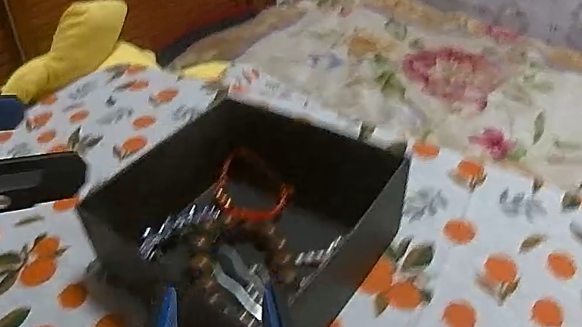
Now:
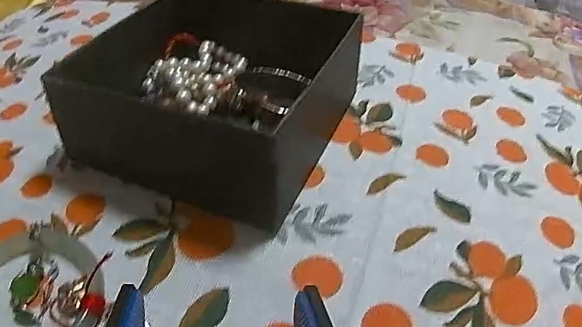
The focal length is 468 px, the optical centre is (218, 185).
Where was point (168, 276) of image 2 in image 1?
out of view
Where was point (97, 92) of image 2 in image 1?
[119, 241]
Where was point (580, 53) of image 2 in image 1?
out of view
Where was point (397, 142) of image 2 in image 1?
[427, 297]
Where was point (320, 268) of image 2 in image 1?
out of view
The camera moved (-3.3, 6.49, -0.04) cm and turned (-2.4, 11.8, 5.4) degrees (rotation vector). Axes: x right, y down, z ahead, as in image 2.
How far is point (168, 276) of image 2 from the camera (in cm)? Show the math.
Same point in image 1: out of view, so can't triangulate
Estimated depth ≈ 19.5 cm
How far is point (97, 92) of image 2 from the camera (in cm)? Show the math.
Same point in image 1: (119, 241)
Lens distortion: small
Without the rotation = (119, 241) rotated by (2.4, -11.8, -5.4) degrees = (18, 239)
Shift in y = 239 - 92 = 147 px
Pixels from centre = 239 - 185 = 54 px
Depth = (focal length × move down - pixels from centre × move ahead) / shift = (468 × 6.49 - 54 × (-0.04)) / 147 = (3037.32 - (-2.16)) / 147 = 3039.48 / 147 = 20.7 cm
